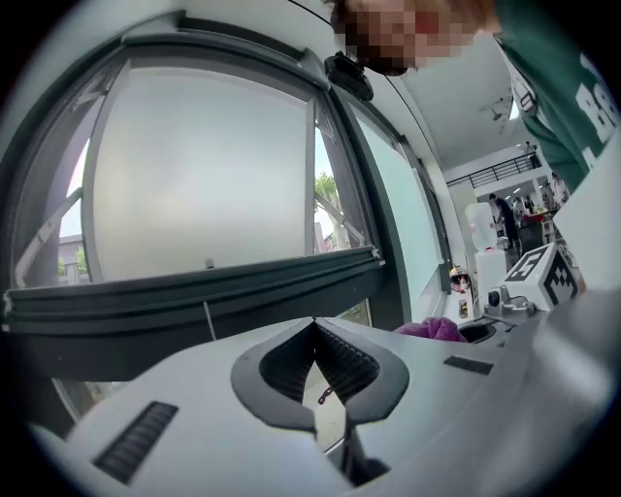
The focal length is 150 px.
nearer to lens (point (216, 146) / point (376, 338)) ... point (376, 338)
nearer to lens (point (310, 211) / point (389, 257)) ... point (389, 257)
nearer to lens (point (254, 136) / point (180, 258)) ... point (180, 258)
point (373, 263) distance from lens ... 358 millimetres
